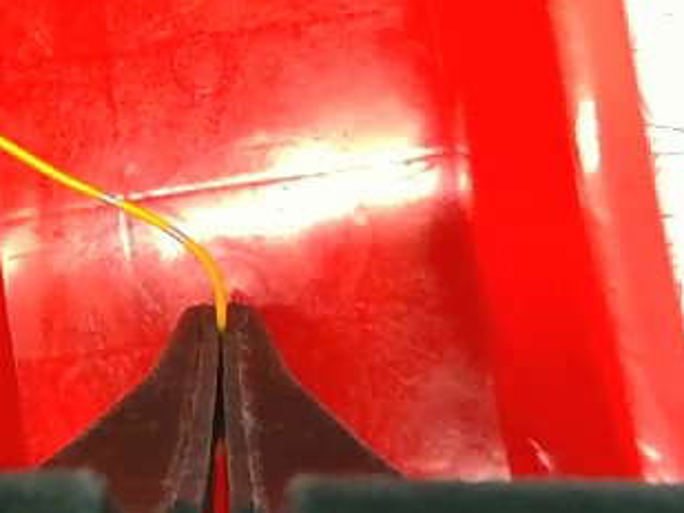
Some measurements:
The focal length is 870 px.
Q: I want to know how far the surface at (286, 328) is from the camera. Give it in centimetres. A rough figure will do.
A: Somewhere near 18cm.
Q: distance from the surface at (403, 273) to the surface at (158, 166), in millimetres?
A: Looks like 55mm.
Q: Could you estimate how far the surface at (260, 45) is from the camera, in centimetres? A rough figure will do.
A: Around 18cm.
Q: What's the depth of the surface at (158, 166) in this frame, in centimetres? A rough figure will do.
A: Somewhere near 18cm.
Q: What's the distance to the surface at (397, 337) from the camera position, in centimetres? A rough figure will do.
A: The depth is 18cm.
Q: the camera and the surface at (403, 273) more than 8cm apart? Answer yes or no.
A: yes
